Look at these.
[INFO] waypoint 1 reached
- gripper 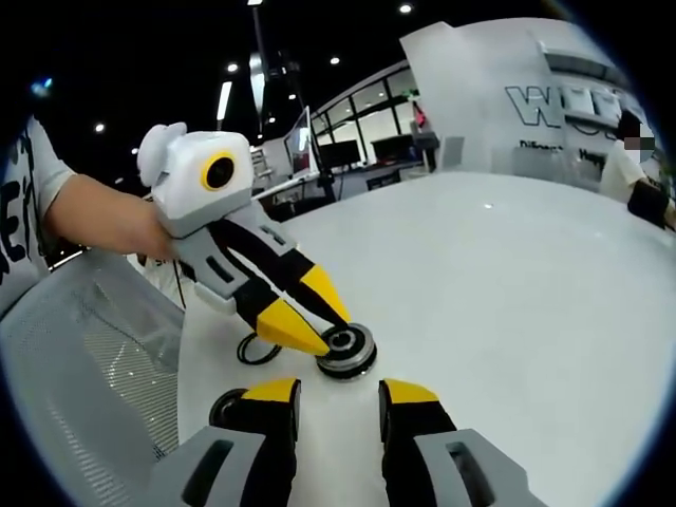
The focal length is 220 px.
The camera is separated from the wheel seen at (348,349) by 13.7 centimeters.
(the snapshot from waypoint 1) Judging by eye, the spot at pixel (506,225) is 29.0 centimeters from the camera.
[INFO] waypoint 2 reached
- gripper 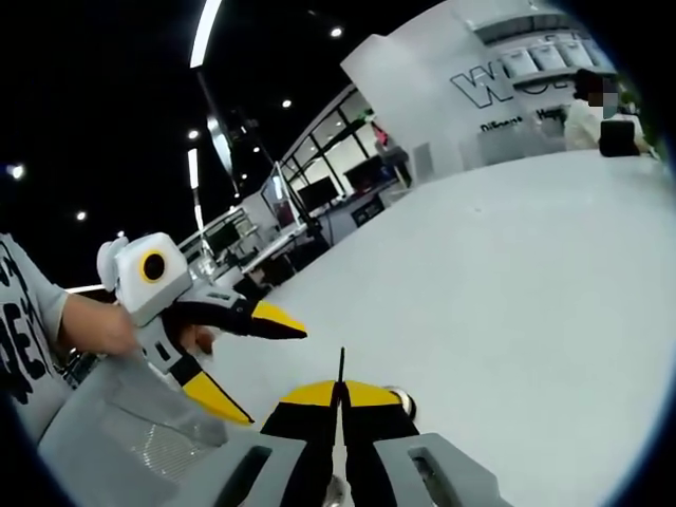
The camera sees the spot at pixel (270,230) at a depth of 451.6 centimeters.
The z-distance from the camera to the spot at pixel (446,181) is 87.3 centimeters.
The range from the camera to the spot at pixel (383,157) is 222.4 centimeters.
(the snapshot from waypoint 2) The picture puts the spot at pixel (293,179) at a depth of 433.4 centimeters.
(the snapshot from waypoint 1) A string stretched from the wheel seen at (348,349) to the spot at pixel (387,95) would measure 376.9 centimeters.
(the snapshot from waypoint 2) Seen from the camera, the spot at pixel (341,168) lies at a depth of 356.9 centimeters.
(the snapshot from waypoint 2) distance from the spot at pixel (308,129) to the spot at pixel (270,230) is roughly 222.6 centimeters
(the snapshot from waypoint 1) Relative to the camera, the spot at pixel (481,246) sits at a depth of 25.3 centimeters.
